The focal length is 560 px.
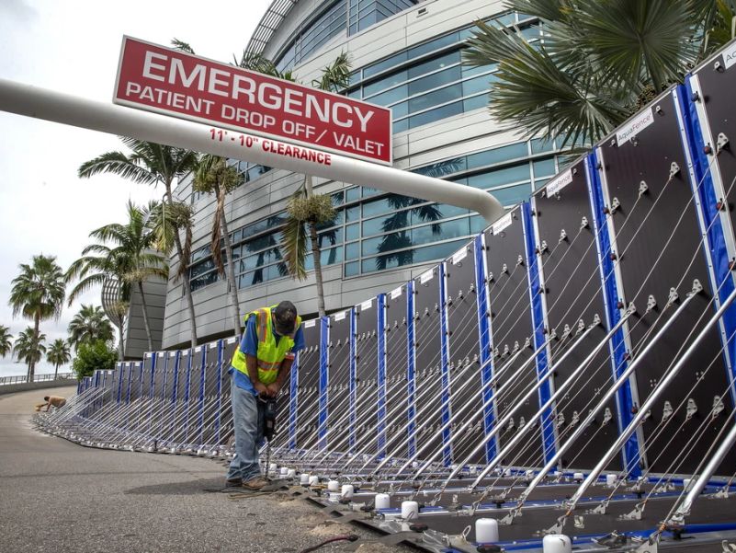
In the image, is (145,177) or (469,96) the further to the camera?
(145,177)

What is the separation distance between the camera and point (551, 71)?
6.68 m

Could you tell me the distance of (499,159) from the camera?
1544 centimetres

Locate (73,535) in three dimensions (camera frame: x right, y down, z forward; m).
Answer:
(-1.32, 1.15, 2.56)

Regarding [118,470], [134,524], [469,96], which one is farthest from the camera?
[469,96]

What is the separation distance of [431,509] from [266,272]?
18447 millimetres

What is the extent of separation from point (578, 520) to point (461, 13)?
58.2 ft

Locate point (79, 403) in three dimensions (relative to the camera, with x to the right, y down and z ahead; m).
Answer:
(-10.43, 4.59, 20.69)

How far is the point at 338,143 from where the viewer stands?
279 inches

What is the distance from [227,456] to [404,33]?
15.5 meters

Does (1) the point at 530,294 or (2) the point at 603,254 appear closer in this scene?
(2) the point at 603,254

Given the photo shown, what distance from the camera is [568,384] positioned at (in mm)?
3040

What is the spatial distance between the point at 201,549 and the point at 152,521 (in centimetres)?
74

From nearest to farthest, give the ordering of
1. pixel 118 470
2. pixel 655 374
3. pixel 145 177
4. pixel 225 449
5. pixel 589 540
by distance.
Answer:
pixel 589 540, pixel 655 374, pixel 118 470, pixel 225 449, pixel 145 177

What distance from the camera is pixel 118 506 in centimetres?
333

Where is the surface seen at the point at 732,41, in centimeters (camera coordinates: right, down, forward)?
(219, -141, 332)

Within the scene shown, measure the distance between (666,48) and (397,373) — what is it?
16.1ft

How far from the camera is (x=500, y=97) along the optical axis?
7157mm

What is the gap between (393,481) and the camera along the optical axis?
3833 millimetres

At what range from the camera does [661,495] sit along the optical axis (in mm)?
3089

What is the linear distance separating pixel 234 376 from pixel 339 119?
3700mm

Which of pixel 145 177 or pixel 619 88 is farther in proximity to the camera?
pixel 145 177

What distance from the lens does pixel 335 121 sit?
7.07 m
